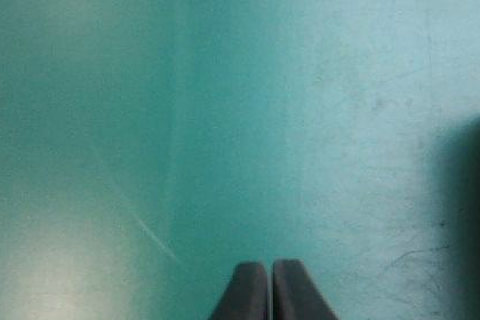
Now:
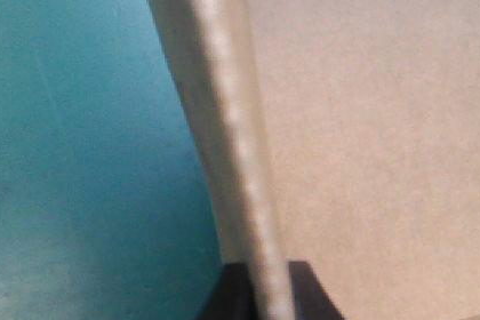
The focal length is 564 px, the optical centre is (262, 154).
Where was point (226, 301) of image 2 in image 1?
on the gripper
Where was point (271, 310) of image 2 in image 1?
moved
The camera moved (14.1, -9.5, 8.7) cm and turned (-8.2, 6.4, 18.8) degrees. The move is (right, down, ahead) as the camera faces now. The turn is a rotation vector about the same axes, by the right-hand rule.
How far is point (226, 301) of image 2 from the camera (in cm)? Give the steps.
In image 1: it moves with the camera, so can't triangulate
Estimated depth ≈ 9.7 cm
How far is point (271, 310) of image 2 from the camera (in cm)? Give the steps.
In image 1: it moved, so can't triangulate
Estimated depth ≈ 9.4 cm
